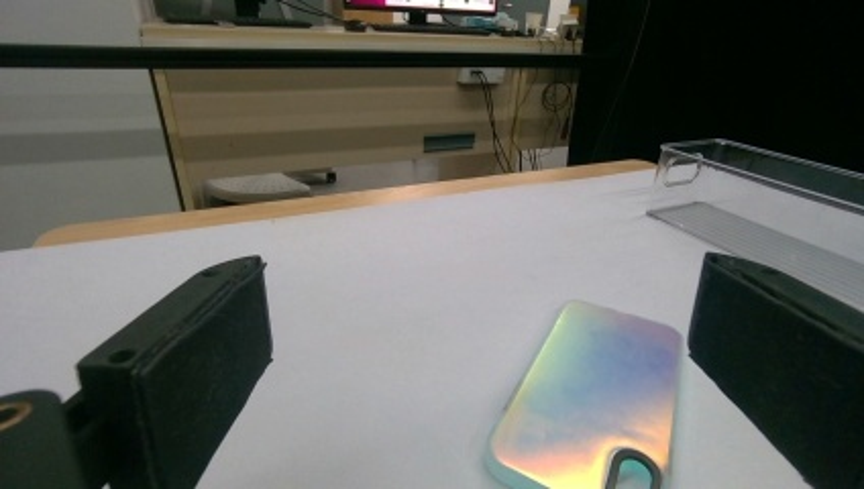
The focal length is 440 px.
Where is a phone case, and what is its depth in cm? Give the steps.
Location: (591, 402)
Edge pixels: (517, 390), (674, 412)
Apparent span = sqrt((674 - 517)**2 + (412 - 390)**2) = 159 px
Physical span ~ 8.1 cm
Distance from the camera = focal length * physical span / apparent span = 440 * 8.1 / 159 = 22.4 cm
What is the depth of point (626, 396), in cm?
23.5
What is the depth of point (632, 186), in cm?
54.7
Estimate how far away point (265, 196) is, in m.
1.793
